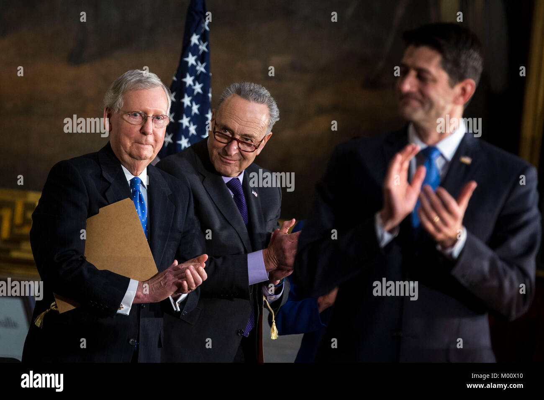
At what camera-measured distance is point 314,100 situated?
443cm

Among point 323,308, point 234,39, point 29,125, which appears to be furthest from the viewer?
point 29,125

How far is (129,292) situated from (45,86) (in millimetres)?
4266

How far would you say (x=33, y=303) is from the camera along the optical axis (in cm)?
484

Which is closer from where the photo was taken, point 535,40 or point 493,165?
point 493,165

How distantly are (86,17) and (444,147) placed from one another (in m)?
4.91

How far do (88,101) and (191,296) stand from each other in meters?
3.77

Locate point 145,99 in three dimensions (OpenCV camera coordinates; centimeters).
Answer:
(-54, -43, 243)

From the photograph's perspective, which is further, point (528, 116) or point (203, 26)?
point (203, 26)

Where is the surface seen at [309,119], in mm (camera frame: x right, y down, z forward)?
(282, -604, 4262)

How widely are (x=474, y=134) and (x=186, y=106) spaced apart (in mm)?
2274

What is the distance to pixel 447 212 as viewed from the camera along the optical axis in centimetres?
172

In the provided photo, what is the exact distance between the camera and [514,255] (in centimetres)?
179

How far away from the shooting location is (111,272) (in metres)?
2.33

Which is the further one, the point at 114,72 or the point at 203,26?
the point at 114,72

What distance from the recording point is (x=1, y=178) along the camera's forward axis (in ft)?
19.6

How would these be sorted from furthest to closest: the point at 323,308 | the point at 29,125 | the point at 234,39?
1. the point at 29,125
2. the point at 234,39
3. the point at 323,308

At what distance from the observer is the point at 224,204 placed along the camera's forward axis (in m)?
2.68

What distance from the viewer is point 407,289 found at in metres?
1.88

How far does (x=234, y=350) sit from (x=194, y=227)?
24.4 inches

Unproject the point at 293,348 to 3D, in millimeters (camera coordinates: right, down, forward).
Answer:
(122, 838, 3193)

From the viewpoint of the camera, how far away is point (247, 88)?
2752 mm

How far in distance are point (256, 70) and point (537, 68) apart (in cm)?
258
